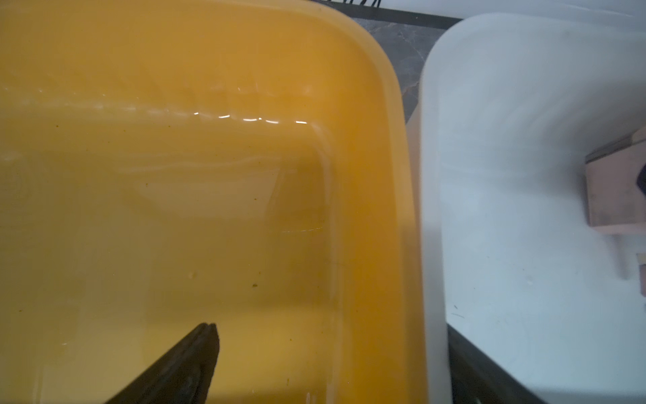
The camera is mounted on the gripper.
1. Which has more distance from the camera: the spot at (419,361) or the yellow storage box at (175,210)?
yellow storage box at (175,210)
2. how far away is the spot at (123,107) from the camera in this shot
Report lengths in millimetres. Leave out the unit.
155
3. Determine the distance from the spot at (419,361) to the yellow storage box at (175,210). Report lengths in millimetres. Leave out the unit.
155
4. distance from camera to the spot at (553,87), in millimetres? Leave out the unit.
144
5. distance camera the spot at (343,131)
Report lengths in millimetres. Leave out the unit.
146
6. At what distance from the camera does the spot at (459,89) appear, in millimetres? Leave out the unit.
143
7. Tell me the distance from the viewpoint to the spot at (284,199). Report lengths in millimetres. Leave out the unit.
155
